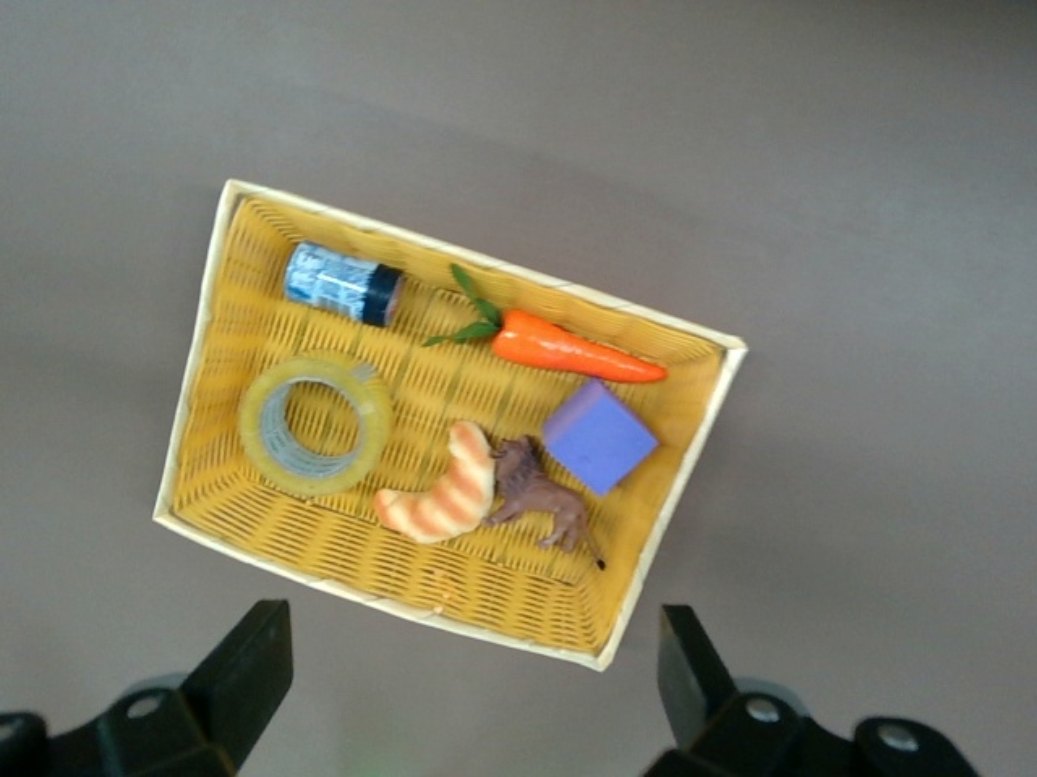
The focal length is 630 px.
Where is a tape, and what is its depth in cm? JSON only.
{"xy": [300, 470], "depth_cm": 50.5}
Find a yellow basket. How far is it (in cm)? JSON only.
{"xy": [491, 586], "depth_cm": 54.4}
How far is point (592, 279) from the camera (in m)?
0.52
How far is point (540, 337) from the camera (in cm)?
48.8
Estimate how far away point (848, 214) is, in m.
0.50
